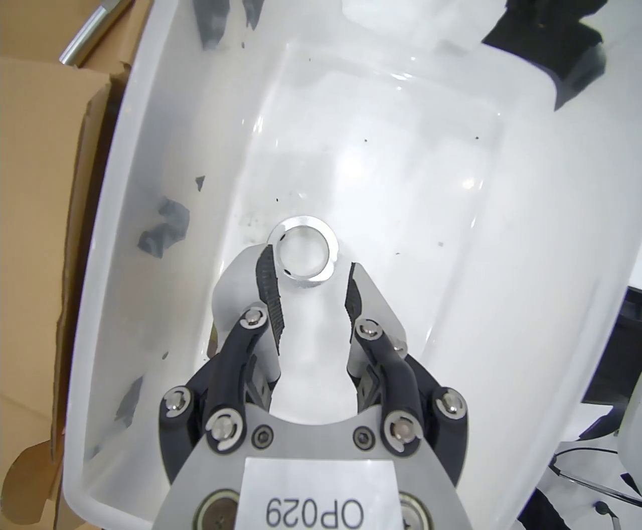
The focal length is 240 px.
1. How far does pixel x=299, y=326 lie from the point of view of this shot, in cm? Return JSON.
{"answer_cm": 18}
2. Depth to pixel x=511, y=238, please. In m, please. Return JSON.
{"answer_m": 0.17}
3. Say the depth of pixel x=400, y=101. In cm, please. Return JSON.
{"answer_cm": 17}
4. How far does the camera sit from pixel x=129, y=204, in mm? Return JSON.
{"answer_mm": 89}
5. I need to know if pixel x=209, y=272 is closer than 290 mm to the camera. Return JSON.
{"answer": true}
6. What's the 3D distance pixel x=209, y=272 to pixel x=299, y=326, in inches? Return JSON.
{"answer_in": 3}
